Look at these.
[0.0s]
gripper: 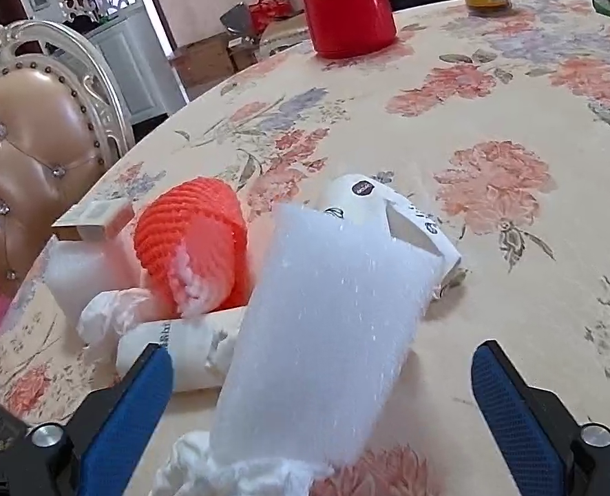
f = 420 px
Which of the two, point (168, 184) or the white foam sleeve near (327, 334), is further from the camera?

point (168, 184)

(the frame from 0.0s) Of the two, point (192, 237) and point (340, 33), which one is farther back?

point (340, 33)

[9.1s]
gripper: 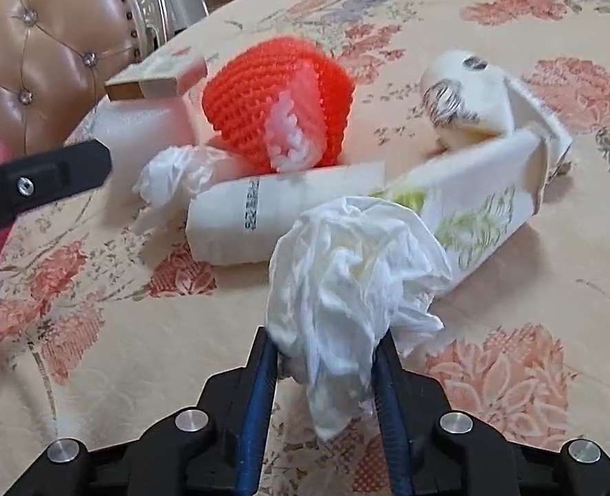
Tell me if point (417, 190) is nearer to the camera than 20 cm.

Yes.

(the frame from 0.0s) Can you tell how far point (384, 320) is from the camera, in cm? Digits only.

13.0

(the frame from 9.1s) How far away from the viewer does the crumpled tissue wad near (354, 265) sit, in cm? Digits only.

10.9

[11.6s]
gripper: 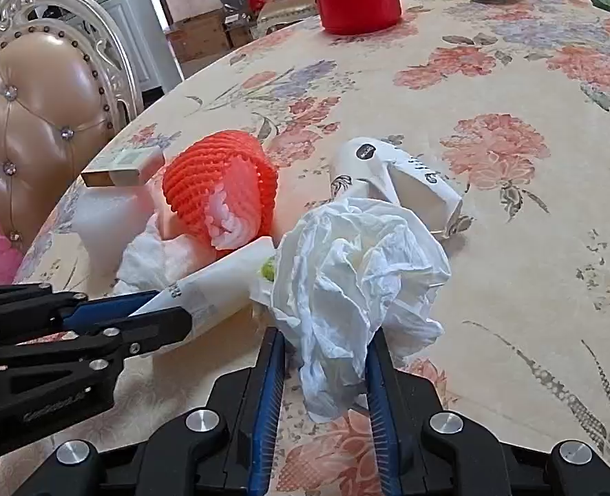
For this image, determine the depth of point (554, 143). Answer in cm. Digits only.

29.7

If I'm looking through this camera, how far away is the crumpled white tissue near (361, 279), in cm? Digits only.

11.4

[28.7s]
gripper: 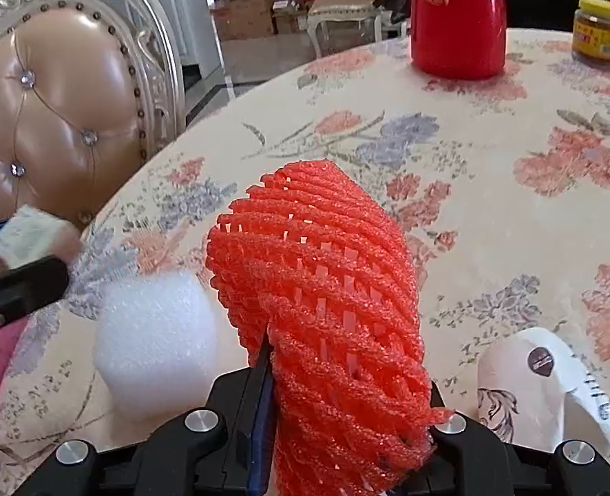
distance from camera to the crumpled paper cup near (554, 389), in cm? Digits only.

15.2

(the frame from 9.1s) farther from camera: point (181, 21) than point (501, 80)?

Yes.

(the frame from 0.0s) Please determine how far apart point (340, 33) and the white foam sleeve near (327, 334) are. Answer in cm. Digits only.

57.5

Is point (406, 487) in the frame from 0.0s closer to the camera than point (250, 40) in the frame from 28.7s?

Yes.

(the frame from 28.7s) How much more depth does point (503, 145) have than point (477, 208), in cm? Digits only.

6.2

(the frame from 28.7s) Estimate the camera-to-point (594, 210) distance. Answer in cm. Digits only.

29.9

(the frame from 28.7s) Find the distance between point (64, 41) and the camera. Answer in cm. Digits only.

45.7

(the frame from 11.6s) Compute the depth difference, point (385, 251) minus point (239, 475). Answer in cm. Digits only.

5.0

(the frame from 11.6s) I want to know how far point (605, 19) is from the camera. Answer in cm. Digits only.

50.0

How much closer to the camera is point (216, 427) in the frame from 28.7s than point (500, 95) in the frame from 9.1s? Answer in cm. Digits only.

9.5

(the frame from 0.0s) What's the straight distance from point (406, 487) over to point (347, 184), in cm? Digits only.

16.0

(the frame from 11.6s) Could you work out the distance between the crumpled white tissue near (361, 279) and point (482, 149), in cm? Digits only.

25.2

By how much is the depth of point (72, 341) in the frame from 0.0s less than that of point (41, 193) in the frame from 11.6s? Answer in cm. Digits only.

34.1

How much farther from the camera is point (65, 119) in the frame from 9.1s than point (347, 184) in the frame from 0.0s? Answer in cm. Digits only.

33.9

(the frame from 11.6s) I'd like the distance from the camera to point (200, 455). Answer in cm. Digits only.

7.1

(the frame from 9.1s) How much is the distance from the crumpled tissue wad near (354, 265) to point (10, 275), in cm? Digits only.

27.0

